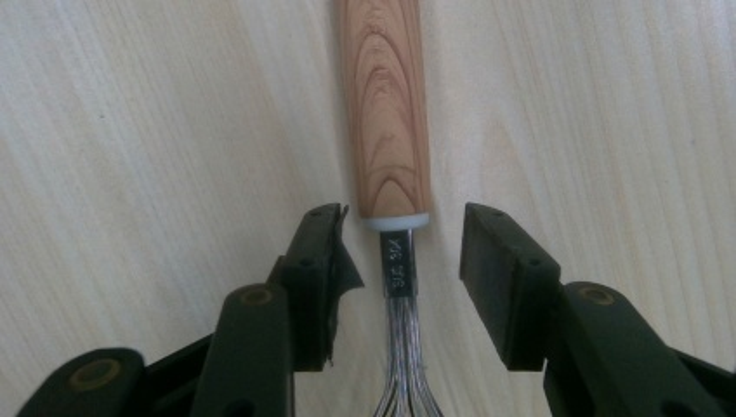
wooden handle (x, y)	(386,113)
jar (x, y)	Not in view
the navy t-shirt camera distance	Can't see any navy t-shirt
depth of the surface at (582,376)	2.2 inches
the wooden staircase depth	Can't see any wooden staircase
